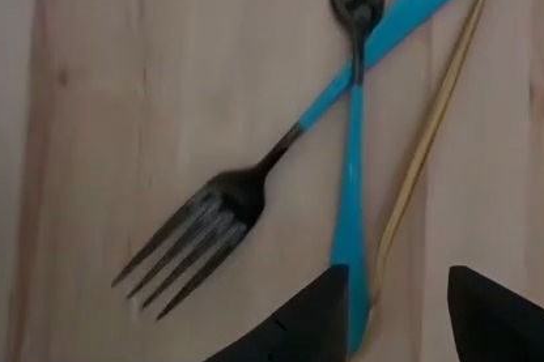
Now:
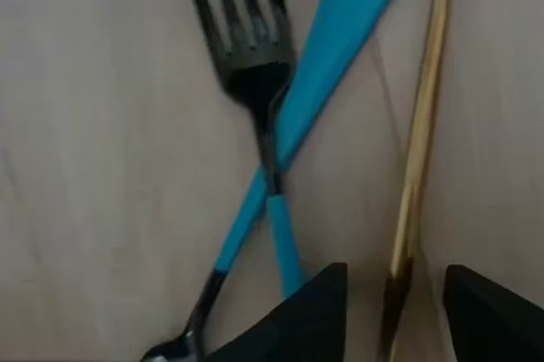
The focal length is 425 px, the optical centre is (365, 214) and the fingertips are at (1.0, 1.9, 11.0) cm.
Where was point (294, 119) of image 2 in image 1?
[377, 47]
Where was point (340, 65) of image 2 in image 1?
[409, 27]
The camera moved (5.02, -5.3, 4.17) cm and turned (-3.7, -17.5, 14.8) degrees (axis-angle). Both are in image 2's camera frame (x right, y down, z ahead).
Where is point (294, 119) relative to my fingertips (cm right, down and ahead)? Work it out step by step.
Match in image 1: (377, 47)
Lens distortion: small
Corrected for the turn = (377, 47) rotated by (3.7, 17.5, -14.8) degrees = (462, -8)
Shift in x = 462 − 294 = 168 px
Pixels from centre = 462 − 365 = 97 px
Depth = (focal length × move right − pixels from centre × move ahead) ÷ shift = (425 × 5.02 − 97 × 4.17) ÷ 168 = (2133.5 − 404.49) ÷ 168 = 1729.01 ÷ 168 = 10.3 cm
Right of the camera = (x − centre x) × depth ÷ focal length = (294 − 365) × 10.3 ÷ 425 = -1.7 cm
Down from the camera = (y − centre y) × depth ÷ focal length = (119 − 214) × 10.3 ÷ 425 = -2.3 cm
Offset = (right, down, depth) − fingertips = (-1.7, -2.3, 10.3) − (1.0, 1.9, 11.0) = (-2.7, -4.2, -0.7) cm
Between the fingers? no
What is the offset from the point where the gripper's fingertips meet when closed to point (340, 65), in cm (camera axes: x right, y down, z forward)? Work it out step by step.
Match in image 1: (409, 27)
Lens distortion: small
Corrected for the turn = (409, 27) rotated by (3.7, 17.5, -14.8) degrees = (491, -44)
Shift in x = 491 − 340 = 151 px
Pixels from centre = 491 − 365 = 126 px
Depth = (focal length × move right − pixels from centre × move ahead) ÷ shift = (425 × 5.02 − 126 × 4.17) ÷ 151 = (2133.5 − 525.42) ÷ 151 = 1608.08 ÷ 151 = 10.6 cm
Right of the camera = (x − centre x) × depth ÷ focal length = (340 − 365) × 10.6 ÷ 425 = -0.6 cm
Down from the camera = (y − centre y) × depth ÷ focal length = (65 − 214) × 10.6 ÷ 425 = -3.7 cm
Offset = (right, down, depth) − fingertips = (-0.6, -3.7, 10.6) − (1.0, 1.9, 11.0) = (-1.6, -5.6, -0.4) cm
Between the fingers? no
